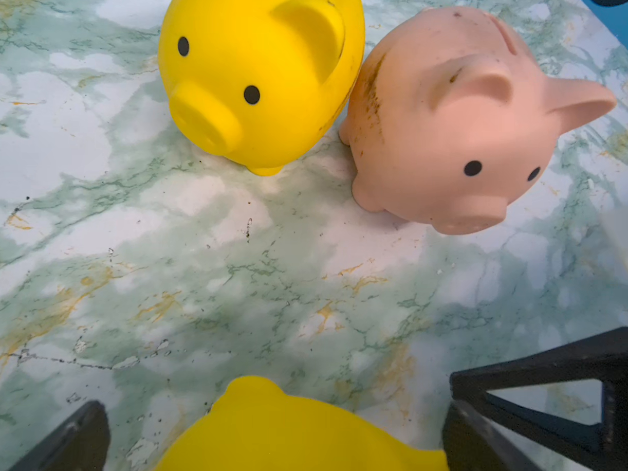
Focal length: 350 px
What move in the plane perpendicular to the gripper's axis makes the tool tip face the pale pink plastic pig-shaped bank near x=459, y=115 head-on? Give it in millimetres. A rough figure will do.
Answer:
84 mm to the right; 59 mm up
I need the approach-axis distance from the fingertips to the scuffed piggy bank near x=260, y=51. Give it in millimetres. A rough figure will do.
Answer:
94 mm
What is the remaining forward travel for the fingers to reach the pale pink plastic pig-shaped bank near x=459, y=115? Give it in millimetres. A rough figure will do.
Answer:
94 mm
What's the lateral misalignment of the scuffed piggy bank near x=260, y=51 relative to the jaws? Give it in millimetres. A rough figure will do.
Answer:
3 mm to the left
